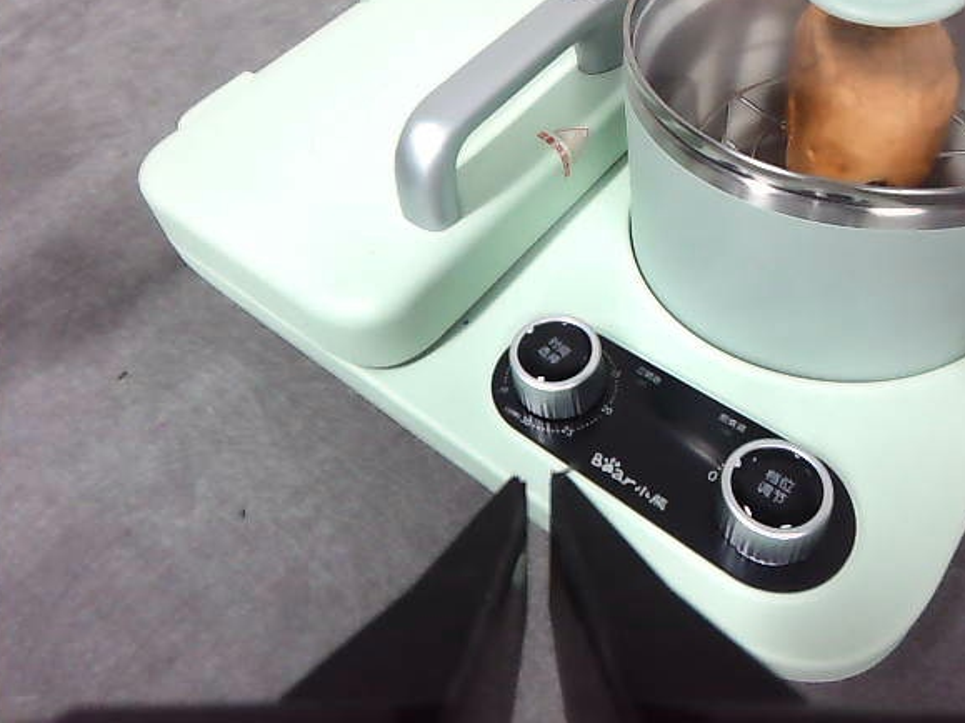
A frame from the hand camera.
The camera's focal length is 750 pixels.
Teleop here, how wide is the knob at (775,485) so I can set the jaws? about 3.2 centimeters
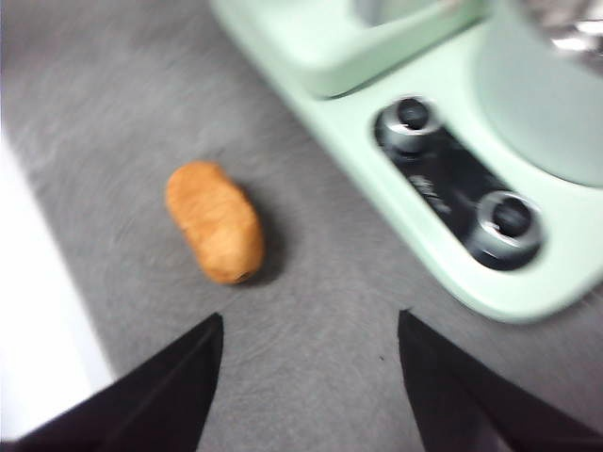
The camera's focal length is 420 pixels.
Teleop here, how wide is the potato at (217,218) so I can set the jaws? about 4.7 centimeters
